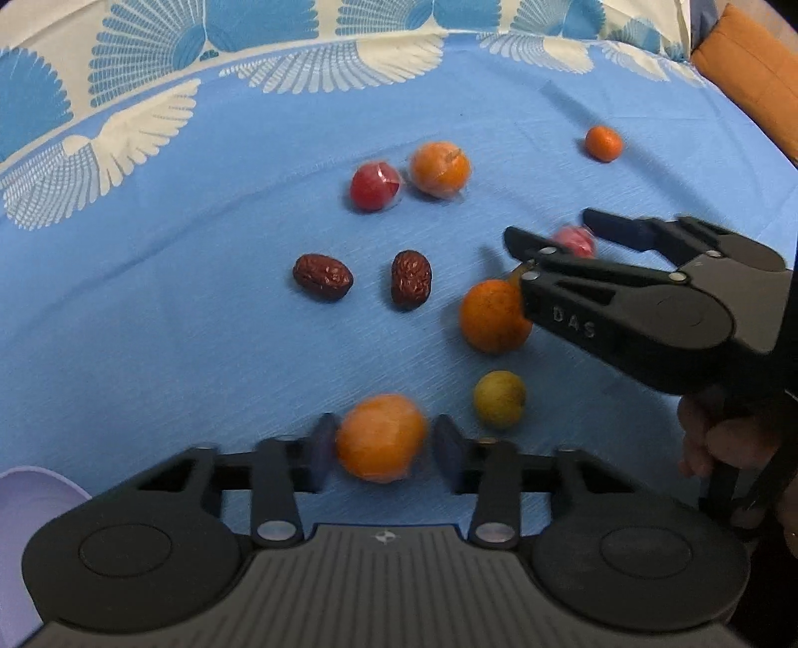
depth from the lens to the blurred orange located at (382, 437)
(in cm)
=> Approximately 13.2 cm.
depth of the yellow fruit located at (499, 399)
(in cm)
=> Approximately 15.5 cm.
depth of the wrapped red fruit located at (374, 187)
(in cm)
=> Approximately 21.3 cm.
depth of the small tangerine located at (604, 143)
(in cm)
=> Approximately 26.0 cm.
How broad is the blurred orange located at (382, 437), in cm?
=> Approximately 3.1 cm.
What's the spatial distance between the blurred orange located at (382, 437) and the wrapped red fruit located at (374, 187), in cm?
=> Approximately 15.0 cm.
